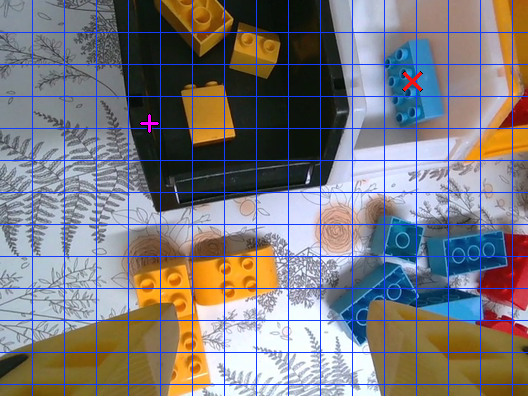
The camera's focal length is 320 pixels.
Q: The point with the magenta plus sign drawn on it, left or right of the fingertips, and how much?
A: left 6.2 cm
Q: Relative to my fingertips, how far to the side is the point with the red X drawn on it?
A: right 11.6 cm
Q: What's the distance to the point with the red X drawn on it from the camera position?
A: 25.8 cm
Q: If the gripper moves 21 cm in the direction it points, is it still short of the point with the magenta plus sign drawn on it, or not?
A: no
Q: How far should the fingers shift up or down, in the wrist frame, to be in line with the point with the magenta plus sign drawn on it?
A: up 3.5 cm
